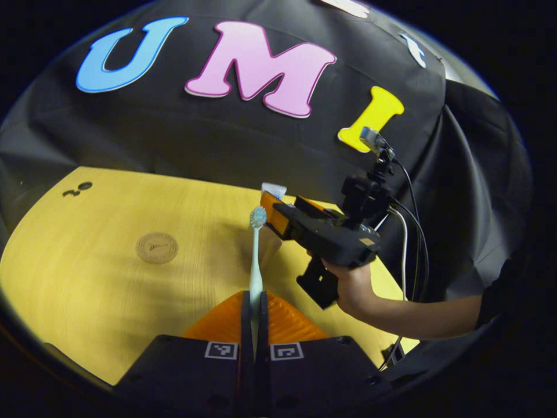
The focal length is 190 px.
range to point column 128, row 148 (millimeters): 386
point column 364, row 91/point column 174, row 90 farther from lens: point column 364, row 91
camera range to point column 215, row 175 (millimeters): 550
point column 261, row 135 depth (from camera) (millimeters): 492
point column 165, row 230 depth estimate (millimeters): 339
depth reading for point column 319, row 89 (millimeters): 423
dist point column 215, row 175 to point column 364, row 91 (millimeters): 587
